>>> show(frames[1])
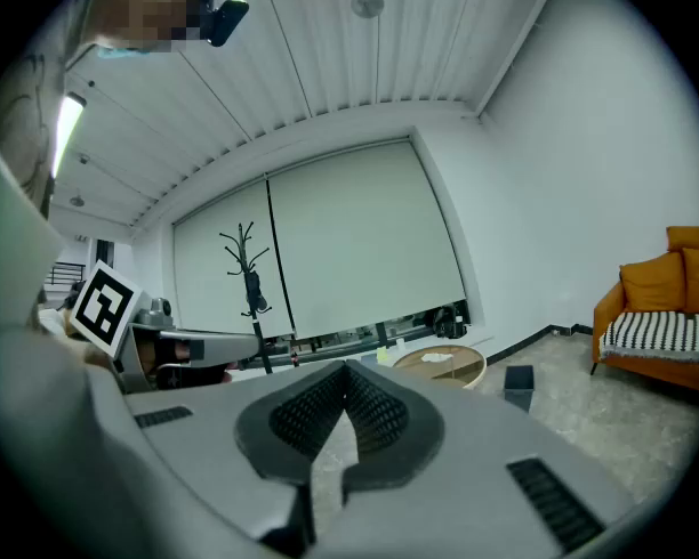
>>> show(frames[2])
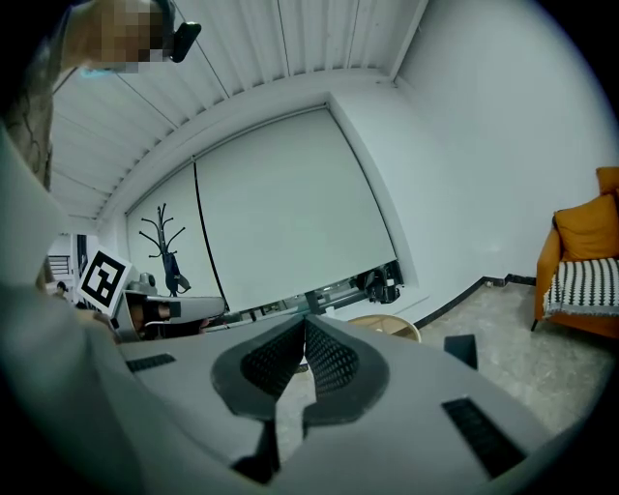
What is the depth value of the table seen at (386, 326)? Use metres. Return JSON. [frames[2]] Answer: {"result_m": 0.81}
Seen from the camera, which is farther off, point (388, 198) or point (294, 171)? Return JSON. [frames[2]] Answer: {"result": "point (294, 171)"}
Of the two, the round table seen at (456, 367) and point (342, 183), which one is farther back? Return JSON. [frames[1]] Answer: {"result": "point (342, 183)"}
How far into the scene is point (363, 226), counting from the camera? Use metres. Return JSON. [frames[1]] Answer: {"result_m": 1.63}
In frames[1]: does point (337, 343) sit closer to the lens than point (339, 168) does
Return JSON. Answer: {"result": false}
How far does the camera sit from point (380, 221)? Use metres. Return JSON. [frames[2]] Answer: {"result_m": 1.27}
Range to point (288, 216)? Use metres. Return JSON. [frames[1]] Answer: {"result_m": 1.70}
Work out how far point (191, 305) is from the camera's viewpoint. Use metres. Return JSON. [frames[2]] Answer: {"result_m": 0.14}
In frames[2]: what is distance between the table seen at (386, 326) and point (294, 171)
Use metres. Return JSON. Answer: {"result_m": 1.49}
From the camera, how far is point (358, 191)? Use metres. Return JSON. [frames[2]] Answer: {"result_m": 1.30}
